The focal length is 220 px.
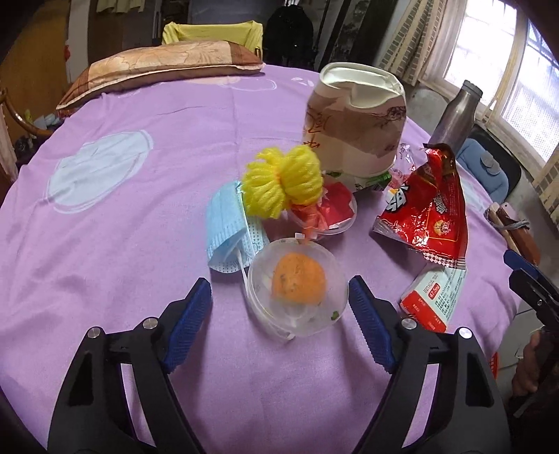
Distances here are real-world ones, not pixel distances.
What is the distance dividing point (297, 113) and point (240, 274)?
0.313 metres

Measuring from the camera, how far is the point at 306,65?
199.6 centimetres

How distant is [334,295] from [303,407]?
69 millimetres

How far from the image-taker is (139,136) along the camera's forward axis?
230 mm

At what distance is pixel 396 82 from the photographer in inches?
4.07

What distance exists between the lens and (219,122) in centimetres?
27.7

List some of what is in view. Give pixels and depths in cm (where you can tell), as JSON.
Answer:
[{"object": "yellow foam net", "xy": [283, 181]}, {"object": "blue face mask", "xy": [230, 230], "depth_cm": 11.7}, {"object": "red snack bag", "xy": [430, 205], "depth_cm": 15.9}, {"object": "dented paper tub", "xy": [355, 122], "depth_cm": 13.4}, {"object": "clear plastic cup", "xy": [299, 286]}]

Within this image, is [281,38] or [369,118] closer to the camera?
[369,118]

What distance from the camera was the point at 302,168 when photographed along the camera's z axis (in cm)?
12.5

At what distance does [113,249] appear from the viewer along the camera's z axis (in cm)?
12.8

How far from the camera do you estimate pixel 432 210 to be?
0.158 metres

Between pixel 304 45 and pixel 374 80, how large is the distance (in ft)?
8.335

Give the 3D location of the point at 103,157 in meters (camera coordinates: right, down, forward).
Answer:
(-0.221, -0.083, 0.192)

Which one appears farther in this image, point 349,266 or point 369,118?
point 349,266

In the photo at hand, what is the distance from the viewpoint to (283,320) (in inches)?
4.02

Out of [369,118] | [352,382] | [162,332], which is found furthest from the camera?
[369,118]

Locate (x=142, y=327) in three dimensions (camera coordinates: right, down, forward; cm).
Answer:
(-5.8, 4.3, 6.8)

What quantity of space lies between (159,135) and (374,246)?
0.286 metres
